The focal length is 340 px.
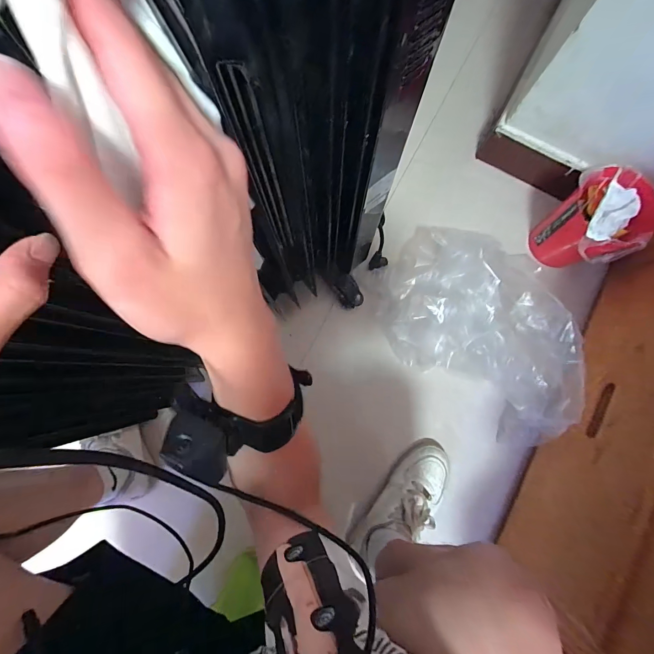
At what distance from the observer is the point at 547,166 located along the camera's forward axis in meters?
0.737

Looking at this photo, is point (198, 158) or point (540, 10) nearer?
point (198, 158)

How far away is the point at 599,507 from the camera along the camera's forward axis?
1.655ft

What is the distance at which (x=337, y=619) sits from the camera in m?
0.246

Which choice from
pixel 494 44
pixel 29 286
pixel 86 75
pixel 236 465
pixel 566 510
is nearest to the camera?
pixel 86 75

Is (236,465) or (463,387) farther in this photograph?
(463,387)

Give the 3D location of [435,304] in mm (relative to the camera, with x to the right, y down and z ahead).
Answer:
(192, -40, 603)

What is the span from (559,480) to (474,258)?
16.50 inches

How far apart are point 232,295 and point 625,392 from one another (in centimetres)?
64.2

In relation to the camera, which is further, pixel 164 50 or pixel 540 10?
pixel 540 10

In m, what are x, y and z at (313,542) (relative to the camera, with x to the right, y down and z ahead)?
(-0.012, 0.183, 0.289)

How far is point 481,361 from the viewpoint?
61.7 centimetres

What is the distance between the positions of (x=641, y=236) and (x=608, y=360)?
0.718ft

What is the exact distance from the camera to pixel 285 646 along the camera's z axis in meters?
0.242

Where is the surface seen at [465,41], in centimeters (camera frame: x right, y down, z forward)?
(33.4, -69.4, 82.8)

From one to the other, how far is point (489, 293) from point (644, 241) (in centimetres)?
26.0

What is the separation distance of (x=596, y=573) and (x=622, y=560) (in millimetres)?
58

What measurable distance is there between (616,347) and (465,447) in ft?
1.069

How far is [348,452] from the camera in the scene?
778mm

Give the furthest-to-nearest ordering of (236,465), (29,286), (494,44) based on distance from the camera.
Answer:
1. (494,44)
2. (236,465)
3. (29,286)

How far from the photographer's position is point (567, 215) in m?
0.626

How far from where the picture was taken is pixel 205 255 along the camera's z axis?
140 mm

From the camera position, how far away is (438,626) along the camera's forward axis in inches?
9.16
